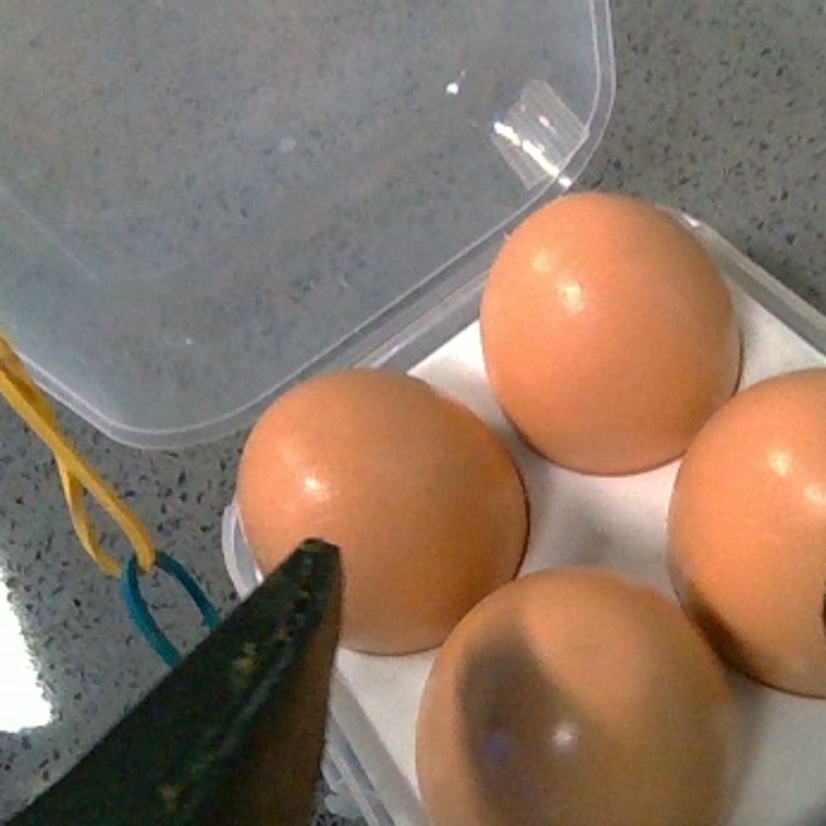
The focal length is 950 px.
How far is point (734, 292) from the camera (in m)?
0.160
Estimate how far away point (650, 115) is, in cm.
24.3
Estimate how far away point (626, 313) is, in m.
0.141
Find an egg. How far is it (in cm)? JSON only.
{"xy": [564, 750], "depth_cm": 10.7}
